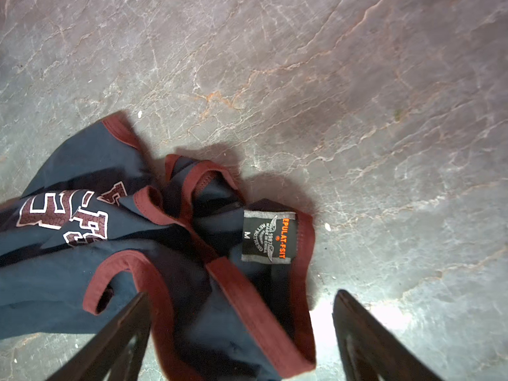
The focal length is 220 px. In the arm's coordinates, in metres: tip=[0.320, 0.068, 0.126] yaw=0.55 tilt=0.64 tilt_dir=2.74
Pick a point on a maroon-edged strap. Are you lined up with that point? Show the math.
Maroon-edged strap: pixel (130, 261)
Spot straight below the gripper: (278, 252)
Gap right in the image ≈ -0.113 m
Gap up in the image ≈ -0.009 m
Image right, in the arm's axes = (cos(yaw), sin(yaw)) = (cos(0.55), sin(0.55)) = (0.853, 0.523)
Image up, in the arm's axes = (-sin(yaw), cos(yaw)) = (-0.523, 0.853)
Move = gap right × image right + gap up × image up = -0.113 × (0.853, 0.523) + (-0.009) × (-0.523, 0.853) = (-0.092, -0.067) m
New position = tip + move = (0.320, 0.068) + (-0.092, -0.067) = (0.228, 0.001) m
Distance to move = √((-0.092)² + (-0.067)²) = 0.114 m
Lined up (within 0.02 m)? 0.114 ≥ 0.02, so no
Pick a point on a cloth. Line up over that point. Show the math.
Cloth: pixel (31, 275)
Spot straight below the gripper: (278, 252)
Gap right in the image ≈ -0.251 m
Gap up in the image ≈ -0.038 m
Image right, in the arm's axes = (cos(yaw), sin(yaw)) = (cos(0.55), sin(0.55)) = (0.853, 0.523)
Image up, in the arm's axes = (-sin(yaw), cos(yaw)) = (-0.523, 0.853)
Move = gap right × image right + gap up × image up = -0.251 × (0.853, 0.523) + (-0.038) × (-0.523, 0.853) = (-0.194, -0.164) m
New position = tip + move = (0.320, 0.068) + (-0.194, -0.164) = (0.126, -0.096) m
Distance to move = √((-0.194)² + (-0.164)²) = 0.254 m
Lined up already (within 0.02 m)? 0.254 ≥ 0.02, so no
